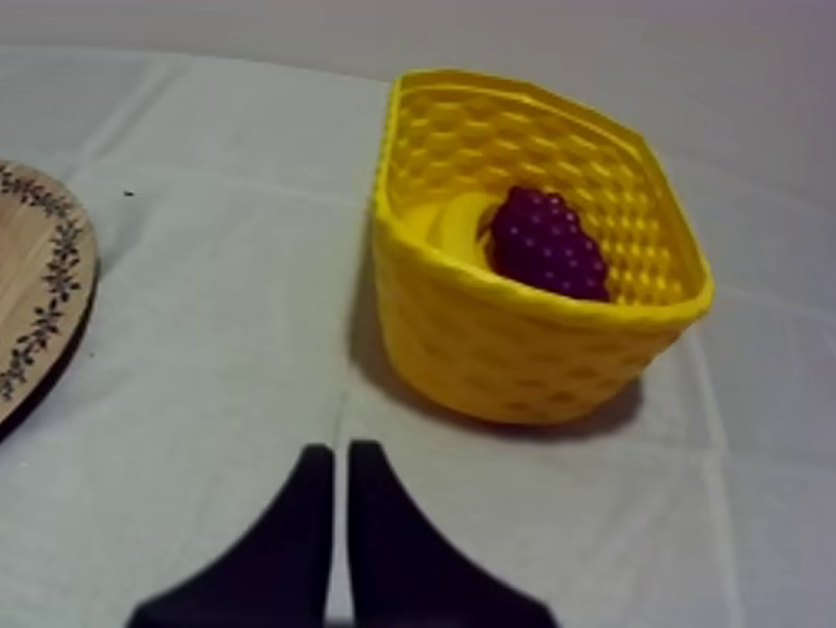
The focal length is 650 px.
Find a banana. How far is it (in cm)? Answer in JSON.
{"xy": [453, 226], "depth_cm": 41.6}
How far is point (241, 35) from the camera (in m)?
0.61
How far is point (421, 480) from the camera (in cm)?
31.1
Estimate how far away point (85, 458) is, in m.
0.29
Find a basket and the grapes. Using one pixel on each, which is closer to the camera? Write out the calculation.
Basket: pixel (488, 351), depth ≈ 28.8 cm
Grapes: pixel (548, 243), depth ≈ 39.3 cm
Depths: 28.8 < 39.3
Answer: basket
